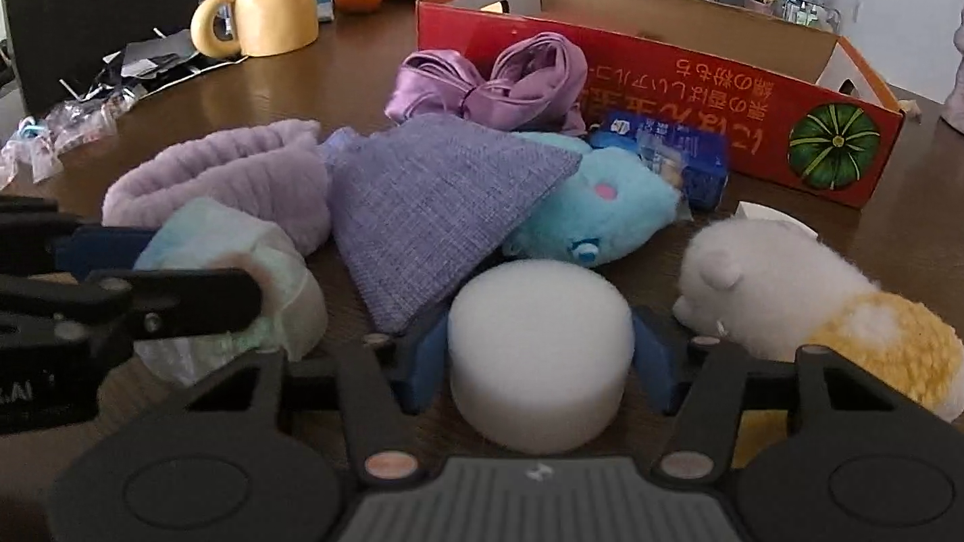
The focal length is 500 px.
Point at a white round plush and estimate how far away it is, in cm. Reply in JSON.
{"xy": [542, 335], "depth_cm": 14.1}
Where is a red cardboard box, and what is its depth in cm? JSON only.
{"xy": [804, 115], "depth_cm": 26.4}
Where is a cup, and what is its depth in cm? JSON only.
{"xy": [271, 5], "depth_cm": 40.7}
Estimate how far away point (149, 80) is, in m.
0.346
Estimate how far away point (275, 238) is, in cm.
13.7
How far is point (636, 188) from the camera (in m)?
0.209
